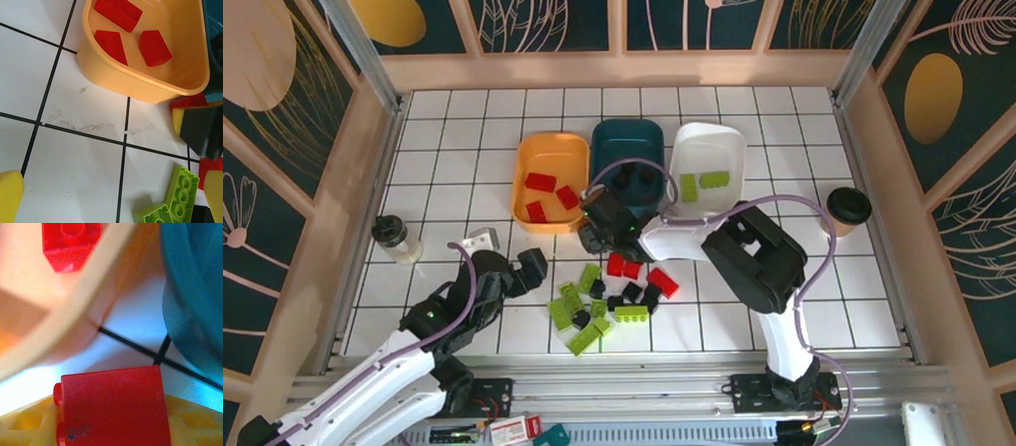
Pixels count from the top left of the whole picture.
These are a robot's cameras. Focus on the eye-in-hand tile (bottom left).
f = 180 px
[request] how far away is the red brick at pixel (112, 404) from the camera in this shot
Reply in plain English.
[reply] 6.7 centimeters from the camera.
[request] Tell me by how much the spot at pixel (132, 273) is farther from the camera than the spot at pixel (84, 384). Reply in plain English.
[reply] Around 4.5 centimeters deeper.
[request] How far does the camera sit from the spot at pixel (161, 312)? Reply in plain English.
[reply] 10.7 centimeters or so.
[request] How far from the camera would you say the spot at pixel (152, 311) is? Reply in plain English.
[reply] About 10.8 centimeters.
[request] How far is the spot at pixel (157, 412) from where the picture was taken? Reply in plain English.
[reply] About 6.6 centimeters from the camera.
